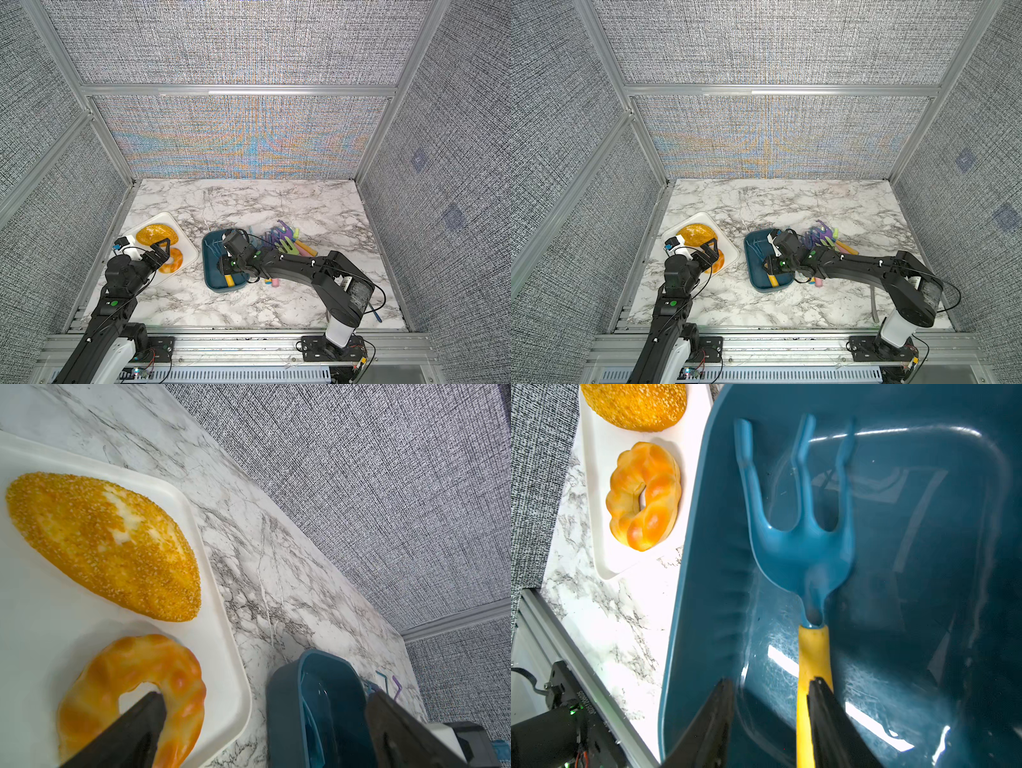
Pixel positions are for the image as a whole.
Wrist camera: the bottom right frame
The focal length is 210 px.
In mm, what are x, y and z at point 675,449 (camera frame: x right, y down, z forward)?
(-97, -126, 227)

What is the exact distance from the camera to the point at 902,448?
11.9cm

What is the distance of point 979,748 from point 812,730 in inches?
3.95

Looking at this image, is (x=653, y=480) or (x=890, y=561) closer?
(x=890, y=561)

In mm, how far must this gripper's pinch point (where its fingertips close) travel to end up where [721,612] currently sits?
71

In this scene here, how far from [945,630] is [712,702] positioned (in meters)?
0.123

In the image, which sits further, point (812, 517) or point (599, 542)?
point (599, 542)

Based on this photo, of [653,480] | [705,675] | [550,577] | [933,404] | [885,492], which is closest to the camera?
[933,404]

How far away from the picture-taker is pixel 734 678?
174mm

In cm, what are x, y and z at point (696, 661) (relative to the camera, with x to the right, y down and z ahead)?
(-4.6, 5.2, 14.3)

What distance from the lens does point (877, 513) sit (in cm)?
12.8

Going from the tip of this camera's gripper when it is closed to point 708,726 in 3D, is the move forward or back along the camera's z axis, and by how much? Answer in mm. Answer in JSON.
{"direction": "back", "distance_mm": 27}

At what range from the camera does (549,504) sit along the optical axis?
423 mm

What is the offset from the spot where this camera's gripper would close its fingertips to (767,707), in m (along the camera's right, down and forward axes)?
(-0.002, 0.045, 0.069)

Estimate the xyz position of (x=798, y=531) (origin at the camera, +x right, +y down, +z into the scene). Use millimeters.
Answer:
(20, -26, 132)

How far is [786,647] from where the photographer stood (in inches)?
6.28

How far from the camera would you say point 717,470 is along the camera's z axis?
12.7 centimetres

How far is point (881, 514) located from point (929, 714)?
108mm

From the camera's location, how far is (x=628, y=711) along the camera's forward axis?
26.1 cm

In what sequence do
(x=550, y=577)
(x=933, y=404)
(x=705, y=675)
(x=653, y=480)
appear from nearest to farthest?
1. (x=933, y=404)
2. (x=705, y=675)
3. (x=653, y=480)
4. (x=550, y=577)

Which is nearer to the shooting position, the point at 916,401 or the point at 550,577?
the point at 916,401

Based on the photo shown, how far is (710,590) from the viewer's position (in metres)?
0.142

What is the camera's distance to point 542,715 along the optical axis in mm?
278

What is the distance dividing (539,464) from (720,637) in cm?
50.0

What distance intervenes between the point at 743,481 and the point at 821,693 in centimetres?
11.4

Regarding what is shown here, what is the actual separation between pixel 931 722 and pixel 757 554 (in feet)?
0.430

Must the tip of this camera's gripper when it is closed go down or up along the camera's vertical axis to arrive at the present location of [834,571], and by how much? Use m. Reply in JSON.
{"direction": "up", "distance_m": 0.051}
